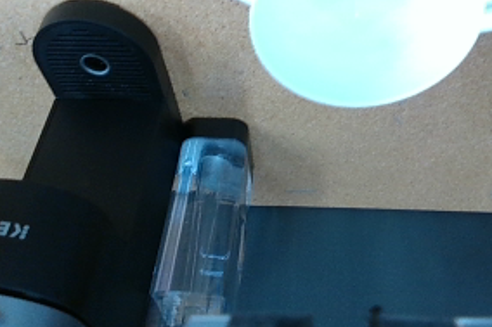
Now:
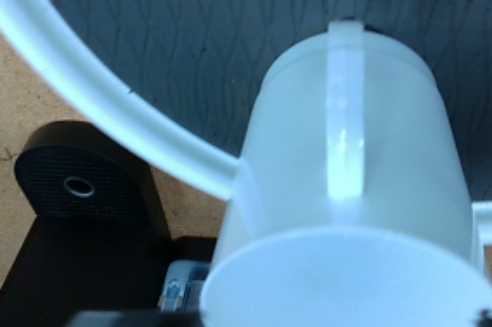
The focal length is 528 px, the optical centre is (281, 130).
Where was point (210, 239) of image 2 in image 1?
[218, 119]
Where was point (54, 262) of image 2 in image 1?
[78, 135]
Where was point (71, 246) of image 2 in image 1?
[92, 122]
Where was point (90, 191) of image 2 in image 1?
[106, 68]
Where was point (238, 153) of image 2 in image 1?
out of view
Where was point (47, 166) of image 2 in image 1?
[64, 44]
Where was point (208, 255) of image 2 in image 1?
[218, 132]
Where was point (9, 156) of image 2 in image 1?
[24, 40]
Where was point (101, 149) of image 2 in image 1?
[114, 24]
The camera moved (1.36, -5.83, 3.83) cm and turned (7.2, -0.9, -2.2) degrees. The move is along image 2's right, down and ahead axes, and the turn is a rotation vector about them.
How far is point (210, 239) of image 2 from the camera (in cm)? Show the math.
Same point in image 1: (218, 119)
Lens distortion: small
Without the rotation = (218, 119) rotated by (-7.2, 0.9, 2.2) degrees = (225, 183)
Shift in y = 183 − 239 = -56 px
Pixels from centre = 183 − 130 = 53 px
Depth = (focal length × move down − pixels from centre × move ahead) ÷ shift = (528 × (-5.83) − 53 × 3.83) ÷ (-56) = (-3078.24 − 202.99) ÷ (-56) = -3281.23 ÷ (-56) = 58.6 cm
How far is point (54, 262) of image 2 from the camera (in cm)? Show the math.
Same point in image 1: (78, 135)
Lens distortion: small
Without the rotation = (78, 135) rotated by (-7.2, 0.9, 2.2) degrees = (85, 194)
Shift in y = 194 − 262 = -68 px
Pixels from centre = 194 − 130 = 64 px
Depth = (focal length × move down − pixels from centre × move ahead) ÷ shift = (528 × (-5.83) − 64 × 3.83) ÷ (-68) = (-3078.24 − 245.12) ÷ (-68) = -3323.36 ÷ (-68) = 48.9 cm
